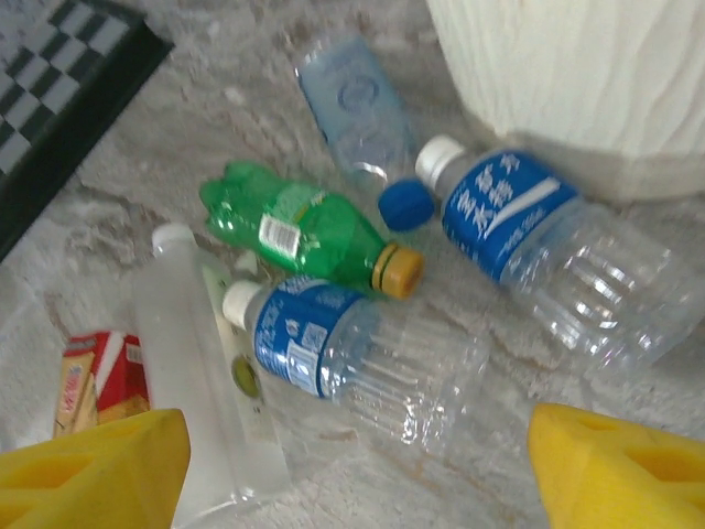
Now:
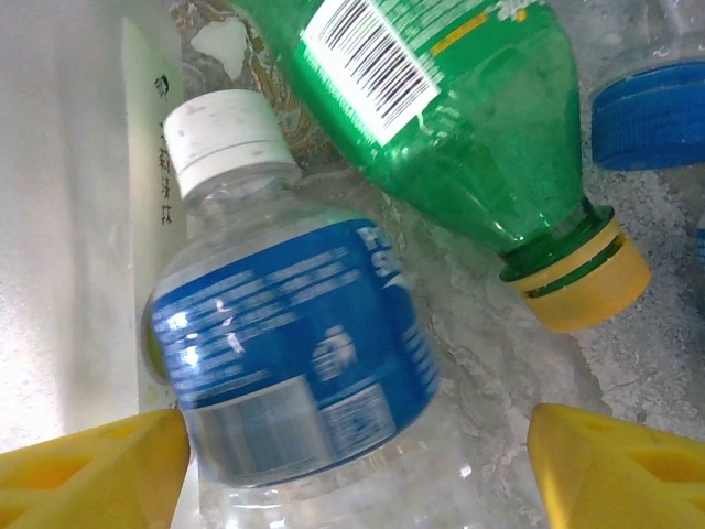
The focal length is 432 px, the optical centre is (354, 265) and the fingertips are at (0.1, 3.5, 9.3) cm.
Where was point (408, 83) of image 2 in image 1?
[291, 235]
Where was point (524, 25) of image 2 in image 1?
[323, 204]
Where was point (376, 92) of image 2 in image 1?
[285, 244]
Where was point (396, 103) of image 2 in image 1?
[291, 243]
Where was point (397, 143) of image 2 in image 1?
[299, 256]
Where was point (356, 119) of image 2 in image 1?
[285, 256]
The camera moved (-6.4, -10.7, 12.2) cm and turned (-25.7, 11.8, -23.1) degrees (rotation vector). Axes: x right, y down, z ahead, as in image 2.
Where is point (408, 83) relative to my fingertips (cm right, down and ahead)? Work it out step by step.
Same point in image 1: (291, 235)
Lens distortion: small
With the camera's turn undone = (291, 235) rotated by (25.7, -11.8, 23.1) degrees = (244, -34)
Shift in x = 244 − 408 = -164 px
Pixels from centre = 244 − 354 = -110 px
Depth = (focal length × move right − pixels from centre × move ahead) / shift = (432 × (-6.4) − (-110) × 12.2) / (-164) = (-2764.8 − (-1342)) / (-164) = -1422.8 / (-164) = 8.7 cm
Right of the camera = (x − centre x) × depth / focal length = (408 − 354) × 8.7 / 432 = 1.1 cm
Down from the camera = (y − centre y) × depth / focal length = (83 − 265) × 8.7 / 432 = -3.7 cm
From the fingertips = (right, down, depth) − fingertips = (1.1, -3.7, 8.7) − (0.1, 3.5, 9.3) = (1.0, -7.2, -0.6) cm
Between the fingers? no
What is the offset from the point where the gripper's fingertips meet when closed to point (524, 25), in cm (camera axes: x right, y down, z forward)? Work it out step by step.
Same point in image 1: (323, 204)
Lens distortion: small
With the camera's turn undone = (323, 204) rotated by (25.7, -11.8, 23.1) degrees = (295, -55)
Shift in x = 295 − 524 = -229 px
Pixels from centre = 295 − 354 = -59 px
Depth = (focal length × move right − pixels from centre × move ahead) / shift = (432 × (-6.4) − (-59) × 12.2) / (-229) = (-2764.8 − (-719.8)) / (-229) = -2045 / (-229) = 8.9 cm
Right of the camera = (x − centre x) × depth / focal length = (524 − 354) × 8.9 / 432 = 3.5 cm
Down from the camera = (y − centre y) × depth / focal length = (25 − 265) × 8.9 / 432 = -4.9 cm
From the fingertips = (right, down, depth) − fingertips = (3.5, -4.9, 8.9) − (0.1, 3.5, 9.3) = (3.4, -8.4, -0.4) cm
Between the fingers? no
